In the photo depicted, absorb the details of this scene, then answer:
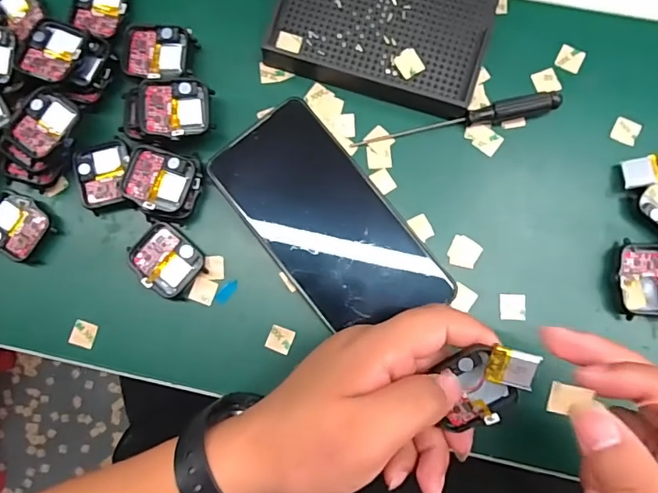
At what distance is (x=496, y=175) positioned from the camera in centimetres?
33.0

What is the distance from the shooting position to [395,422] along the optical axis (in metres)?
0.222

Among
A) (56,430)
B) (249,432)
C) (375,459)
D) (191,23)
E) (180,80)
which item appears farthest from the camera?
(56,430)

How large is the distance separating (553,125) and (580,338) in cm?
15.3

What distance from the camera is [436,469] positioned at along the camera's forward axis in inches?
10.32

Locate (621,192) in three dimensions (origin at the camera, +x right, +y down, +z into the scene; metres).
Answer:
(0.184, -0.034, 0.327)

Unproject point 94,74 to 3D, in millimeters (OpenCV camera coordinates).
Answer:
(-153, -112, 309)

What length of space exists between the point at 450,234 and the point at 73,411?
949 millimetres

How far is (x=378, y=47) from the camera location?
1.053 ft

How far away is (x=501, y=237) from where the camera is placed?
325mm

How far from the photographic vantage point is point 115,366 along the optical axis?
0.310 meters

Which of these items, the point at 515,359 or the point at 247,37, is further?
the point at 247,37

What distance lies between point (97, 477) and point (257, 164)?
21.9 centimetres

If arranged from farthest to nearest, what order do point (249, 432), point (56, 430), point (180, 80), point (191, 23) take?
point (56, 430) > point (191, 23) > point (180, 80) > point (249, 432)

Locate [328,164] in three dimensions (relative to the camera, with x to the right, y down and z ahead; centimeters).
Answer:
(-0.2, -5.2, 31.1)

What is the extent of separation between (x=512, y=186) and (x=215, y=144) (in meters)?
0.196

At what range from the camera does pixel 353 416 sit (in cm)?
22.2

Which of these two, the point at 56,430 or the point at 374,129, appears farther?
the point at 56,430

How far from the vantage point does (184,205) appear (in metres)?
0.303

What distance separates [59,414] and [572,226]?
103.6 centimetres

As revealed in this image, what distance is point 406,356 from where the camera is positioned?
244 mm

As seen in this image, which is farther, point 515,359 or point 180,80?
point 180,80

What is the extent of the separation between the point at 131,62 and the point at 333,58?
0.132 meters
